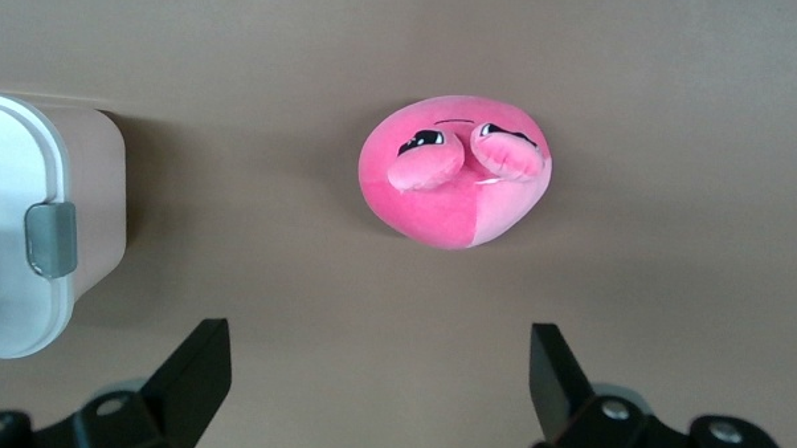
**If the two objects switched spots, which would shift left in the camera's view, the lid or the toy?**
the toy

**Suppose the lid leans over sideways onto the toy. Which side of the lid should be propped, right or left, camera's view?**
right

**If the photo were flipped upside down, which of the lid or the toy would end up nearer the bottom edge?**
the toy

